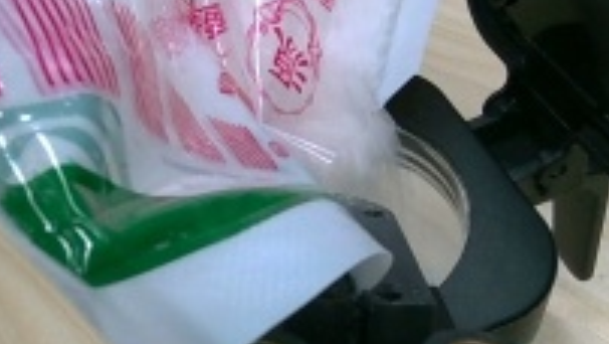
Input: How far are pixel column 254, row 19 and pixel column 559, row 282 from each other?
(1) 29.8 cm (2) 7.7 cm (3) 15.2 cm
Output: (3) 15.2 cm
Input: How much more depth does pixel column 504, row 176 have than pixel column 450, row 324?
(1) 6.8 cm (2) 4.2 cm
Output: (2) 4.2 cm
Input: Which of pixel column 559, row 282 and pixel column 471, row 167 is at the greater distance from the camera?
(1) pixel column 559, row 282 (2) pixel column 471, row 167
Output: (1) pixel column 559, row 282
